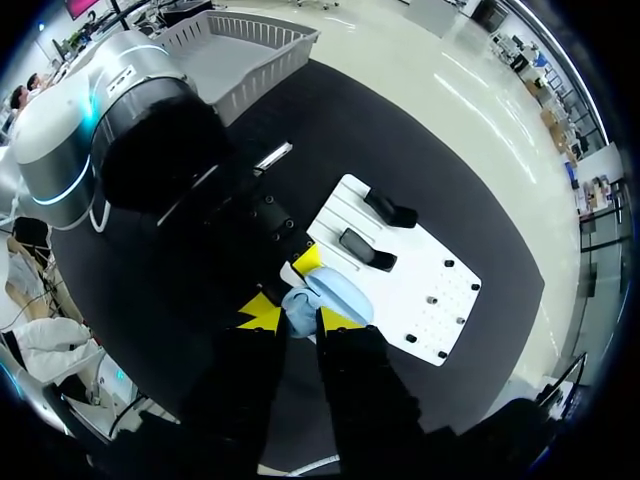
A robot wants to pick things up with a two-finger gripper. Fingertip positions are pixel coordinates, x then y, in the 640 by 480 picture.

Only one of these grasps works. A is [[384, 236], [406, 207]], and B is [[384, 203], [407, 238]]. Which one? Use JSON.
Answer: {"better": "A", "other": "finger_hits_object"}

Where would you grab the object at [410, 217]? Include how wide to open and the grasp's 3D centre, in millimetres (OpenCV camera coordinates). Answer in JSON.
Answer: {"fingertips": [[378, 235], [391, 193]], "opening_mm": 60, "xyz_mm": [98, -25, 256]}

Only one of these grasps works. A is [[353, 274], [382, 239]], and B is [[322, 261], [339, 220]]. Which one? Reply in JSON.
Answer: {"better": "A", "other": "blocked"}

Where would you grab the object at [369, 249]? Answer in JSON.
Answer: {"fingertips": [[351, 267], [369, 237]]}

